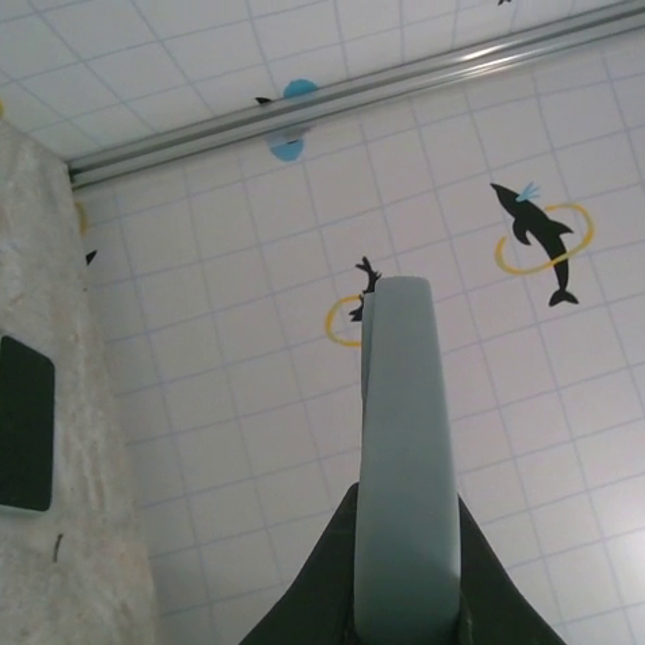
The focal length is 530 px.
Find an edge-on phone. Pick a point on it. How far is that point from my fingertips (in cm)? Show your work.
Where the fingertips would meet: pixel (400, 509), depth ~ 9.6 cm
Edge-on phone: pixel (11, 480), depth ~ 41.4 cm
Ahead = object depth - fingertip depth = 41.4 - 9.6 = 31.8 cm
Right of the fingertips ~ -30.3 cm
Down from the fingertips ~ 8.8 cm
Total distance = sqrt(ahead**2 + right**2 + down**2) = sqrt(31.8**2 + (-30.3)**2 + 8.8**2) = 44.8 cm
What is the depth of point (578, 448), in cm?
66.8
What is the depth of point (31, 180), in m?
0.569
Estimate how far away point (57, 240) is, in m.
0.587
